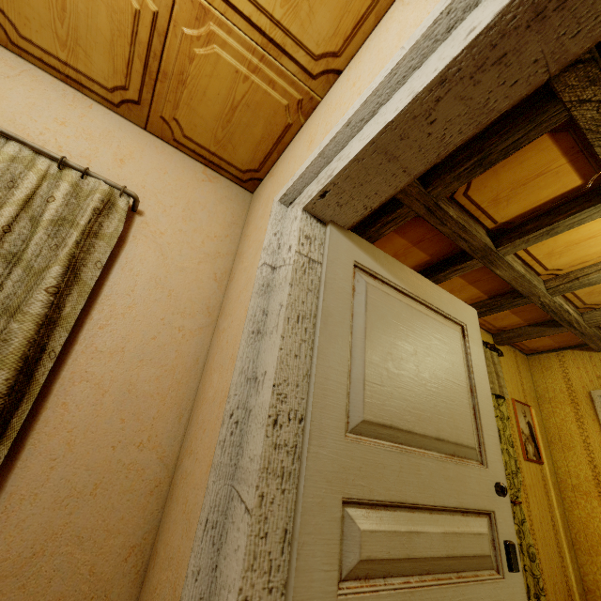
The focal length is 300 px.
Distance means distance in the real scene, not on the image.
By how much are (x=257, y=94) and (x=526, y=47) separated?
4.30 ft

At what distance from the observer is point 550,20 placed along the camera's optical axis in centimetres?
66

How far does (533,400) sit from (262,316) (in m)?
4.28

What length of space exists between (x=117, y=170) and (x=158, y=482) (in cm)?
165

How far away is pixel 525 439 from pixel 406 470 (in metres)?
3.27

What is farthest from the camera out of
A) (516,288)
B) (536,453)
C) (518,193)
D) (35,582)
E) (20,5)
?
(536,453)

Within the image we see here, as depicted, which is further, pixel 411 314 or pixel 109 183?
pixel 109 183

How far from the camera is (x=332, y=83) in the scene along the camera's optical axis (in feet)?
5.06

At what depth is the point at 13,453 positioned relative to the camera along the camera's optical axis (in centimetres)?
112

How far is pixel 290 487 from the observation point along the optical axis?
819 mm

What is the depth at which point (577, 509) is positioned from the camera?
10.6 ft

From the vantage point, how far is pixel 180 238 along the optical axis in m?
1.79

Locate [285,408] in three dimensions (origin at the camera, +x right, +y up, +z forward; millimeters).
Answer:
(-46, -321, 889)

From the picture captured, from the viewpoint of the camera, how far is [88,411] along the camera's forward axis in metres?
1.28

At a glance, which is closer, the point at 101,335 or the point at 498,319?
the point at 101,335

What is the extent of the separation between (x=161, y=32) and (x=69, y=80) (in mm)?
688

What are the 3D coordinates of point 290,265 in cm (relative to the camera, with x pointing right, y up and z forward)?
(-4, 13, 111)

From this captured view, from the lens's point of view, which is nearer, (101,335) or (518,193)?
(101,335)

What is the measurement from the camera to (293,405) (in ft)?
2.98

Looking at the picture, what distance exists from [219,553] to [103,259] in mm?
1293

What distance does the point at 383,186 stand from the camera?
1.09 m

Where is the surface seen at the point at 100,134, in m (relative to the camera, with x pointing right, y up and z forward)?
(-1.15, 0.95, 1.73)

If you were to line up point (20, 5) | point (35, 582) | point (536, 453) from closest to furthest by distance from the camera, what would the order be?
point (35, 582)
point (20, 5)
point (536, 453)
